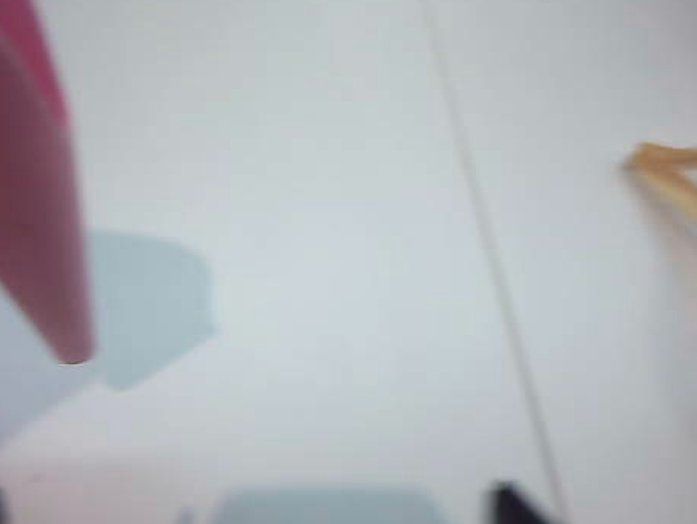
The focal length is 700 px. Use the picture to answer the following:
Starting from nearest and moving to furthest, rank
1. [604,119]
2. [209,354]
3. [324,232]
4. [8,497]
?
[8,497]
[209,354]
[324,232]
[604,119]

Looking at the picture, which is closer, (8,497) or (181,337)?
(8,497)

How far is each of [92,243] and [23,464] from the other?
0.306 feet

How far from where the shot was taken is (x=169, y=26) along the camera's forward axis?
369 millimetres

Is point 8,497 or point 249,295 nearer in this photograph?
point 8,497

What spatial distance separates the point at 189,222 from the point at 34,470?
0.117 m

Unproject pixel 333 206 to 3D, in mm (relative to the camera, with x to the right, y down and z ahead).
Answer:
(-7, -26, 321)

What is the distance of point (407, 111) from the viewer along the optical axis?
1.182 feet

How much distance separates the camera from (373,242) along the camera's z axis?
31.4cm

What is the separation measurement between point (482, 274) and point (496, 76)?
0.130 meters

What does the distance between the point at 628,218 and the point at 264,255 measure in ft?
0.576

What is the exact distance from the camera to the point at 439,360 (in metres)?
0.288

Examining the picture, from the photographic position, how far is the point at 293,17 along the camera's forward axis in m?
0.386

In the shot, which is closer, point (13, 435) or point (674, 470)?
point (13, 435)

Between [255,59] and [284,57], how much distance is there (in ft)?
0.052

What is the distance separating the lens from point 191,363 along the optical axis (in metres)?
0.271

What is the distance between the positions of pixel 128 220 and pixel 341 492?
145 mm

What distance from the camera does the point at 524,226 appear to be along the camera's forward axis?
33.0 centimetres

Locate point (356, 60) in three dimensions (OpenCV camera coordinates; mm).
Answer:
(5, -109, 375)

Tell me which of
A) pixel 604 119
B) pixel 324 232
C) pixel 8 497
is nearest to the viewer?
pixel 8 497

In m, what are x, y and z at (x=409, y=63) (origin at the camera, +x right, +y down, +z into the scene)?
(0.033, -0.108, 0.379)

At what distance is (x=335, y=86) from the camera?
14.27 inches

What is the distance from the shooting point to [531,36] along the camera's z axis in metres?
0.406
